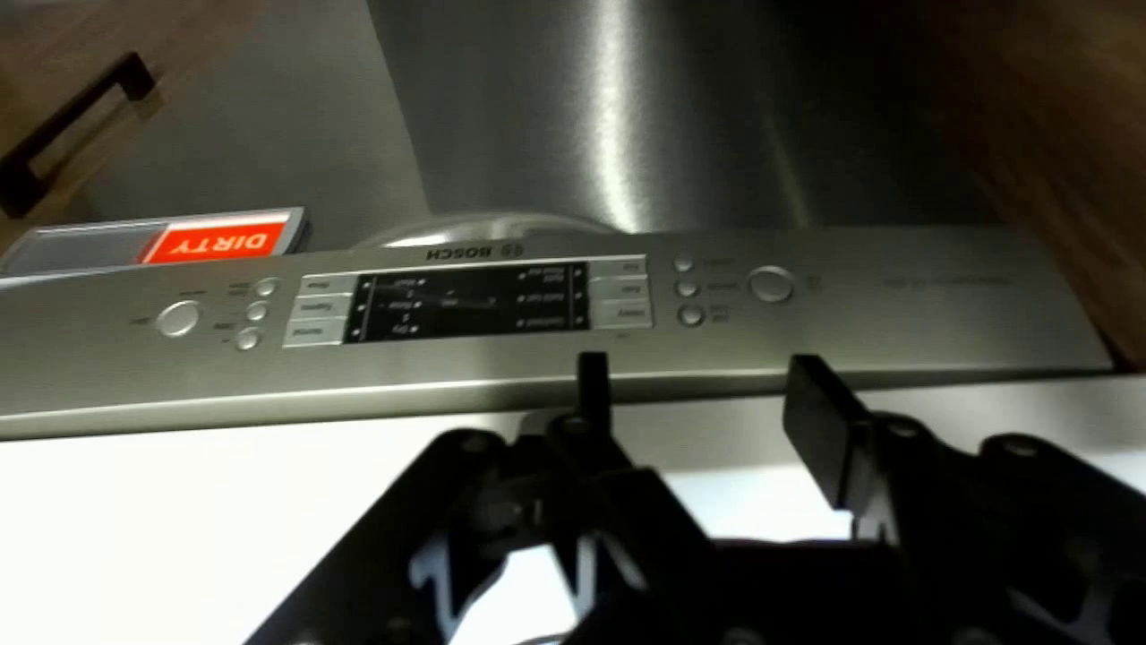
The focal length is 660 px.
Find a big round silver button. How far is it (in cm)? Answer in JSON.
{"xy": [771, 284], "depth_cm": 32.1}
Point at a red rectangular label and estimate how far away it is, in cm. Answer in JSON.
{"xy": [215, 243], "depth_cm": 38.6}
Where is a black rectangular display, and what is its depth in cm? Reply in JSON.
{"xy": [475, 300], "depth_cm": 32.8}
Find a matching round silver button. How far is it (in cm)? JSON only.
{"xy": [179, 318], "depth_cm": 33.7}
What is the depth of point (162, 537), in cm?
27.9
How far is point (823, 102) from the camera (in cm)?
48.1
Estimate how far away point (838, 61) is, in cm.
53.4
